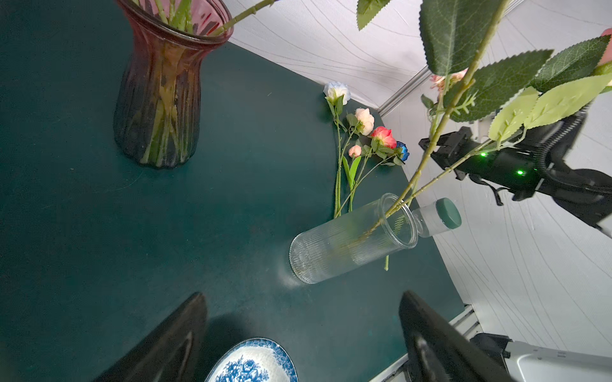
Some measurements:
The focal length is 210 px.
### If the dark vase were nudged away from the picture's centre line, which way would it travel, right or left?
left

### Which of the gripper's sides, right or left, faces the dark vase from the wrist camera's view?
left

